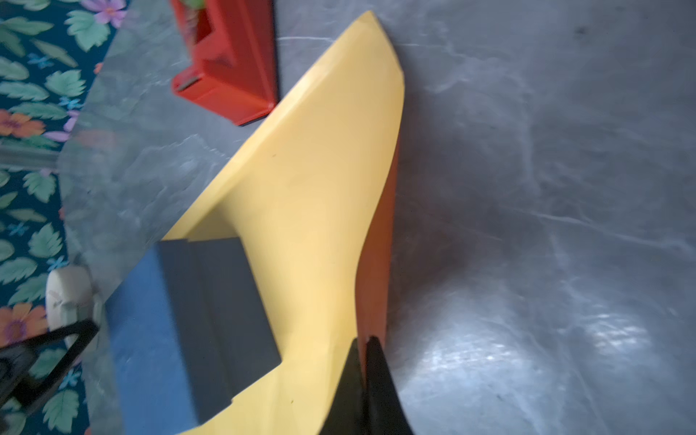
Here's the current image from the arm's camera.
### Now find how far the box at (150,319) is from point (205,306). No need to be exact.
approx. 4 centimeters

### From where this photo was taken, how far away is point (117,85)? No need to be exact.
approx. 42 centimeters

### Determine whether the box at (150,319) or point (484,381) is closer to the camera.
point (484,381)

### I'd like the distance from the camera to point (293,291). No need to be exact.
approx. 22 centimeters

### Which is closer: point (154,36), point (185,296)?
point (185,296)

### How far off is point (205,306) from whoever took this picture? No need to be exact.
approx. 20 centimeters

